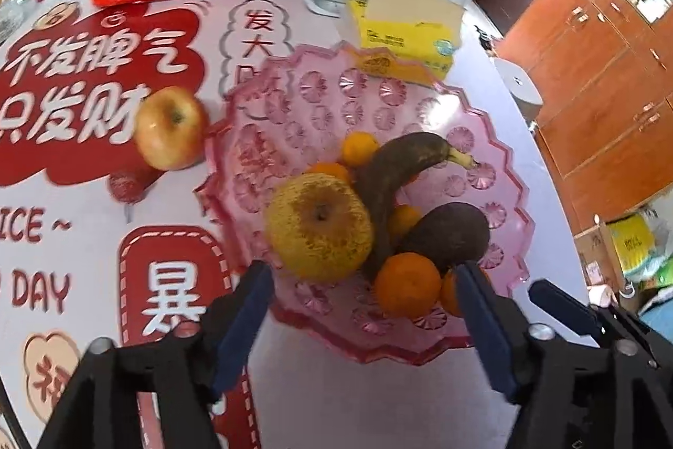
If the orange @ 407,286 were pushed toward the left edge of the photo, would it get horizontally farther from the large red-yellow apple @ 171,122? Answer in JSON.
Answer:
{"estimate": "no"}
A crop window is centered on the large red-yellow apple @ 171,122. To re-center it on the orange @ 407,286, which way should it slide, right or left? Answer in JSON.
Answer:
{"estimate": "right"}
